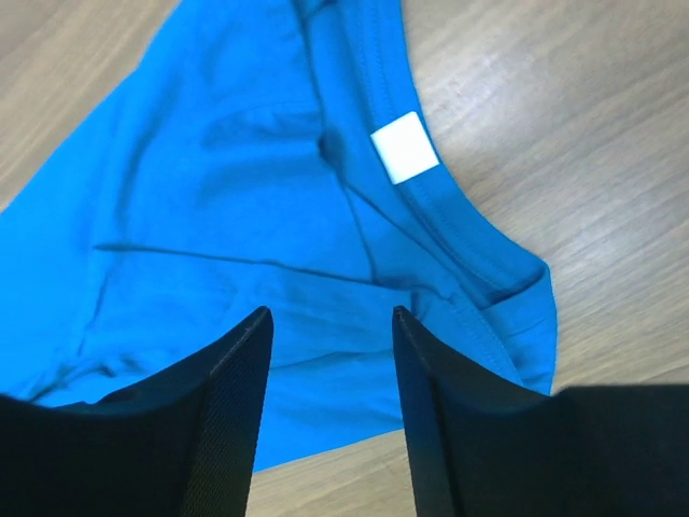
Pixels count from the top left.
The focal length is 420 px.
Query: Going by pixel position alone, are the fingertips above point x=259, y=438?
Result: Yes.
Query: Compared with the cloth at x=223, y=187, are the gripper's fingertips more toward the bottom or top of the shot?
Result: Bottom.
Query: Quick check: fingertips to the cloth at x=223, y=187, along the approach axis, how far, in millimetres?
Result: 88 millimetres.
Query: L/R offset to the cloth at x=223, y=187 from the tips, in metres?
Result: Left by 0.06 metres.
